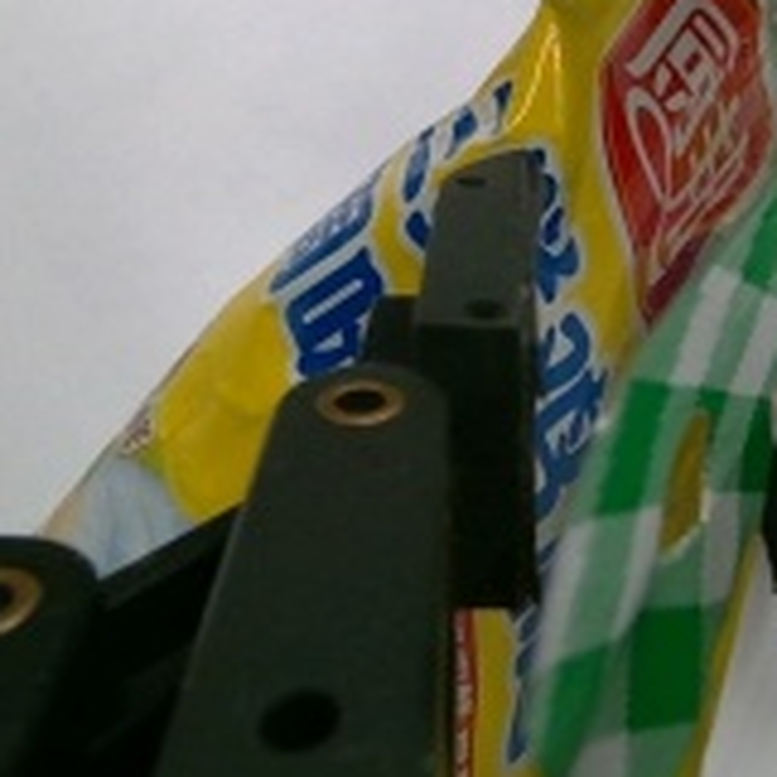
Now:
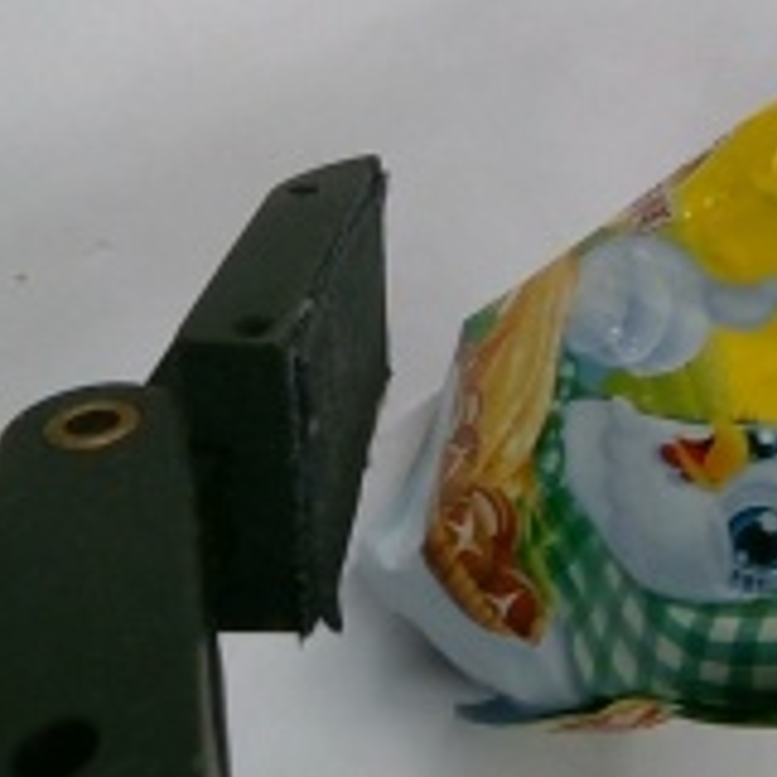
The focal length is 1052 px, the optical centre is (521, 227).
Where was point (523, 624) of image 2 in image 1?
out of view
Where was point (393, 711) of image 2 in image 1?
out of view
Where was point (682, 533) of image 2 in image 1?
out of view
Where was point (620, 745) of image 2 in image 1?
out of view
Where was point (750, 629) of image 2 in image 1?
out of view
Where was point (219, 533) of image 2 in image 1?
on the gripper
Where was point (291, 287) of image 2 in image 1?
on the gripper
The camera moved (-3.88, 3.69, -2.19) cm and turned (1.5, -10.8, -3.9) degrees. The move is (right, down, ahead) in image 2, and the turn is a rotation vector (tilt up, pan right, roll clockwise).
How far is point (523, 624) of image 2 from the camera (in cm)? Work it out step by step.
Same point in image 1: out of view, so can't triangulate
Depth ~ 17.6 cm
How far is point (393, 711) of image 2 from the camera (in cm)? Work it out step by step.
Same point in image 1: out of view, so can't triangulate
Depth ~ 20.5 cm
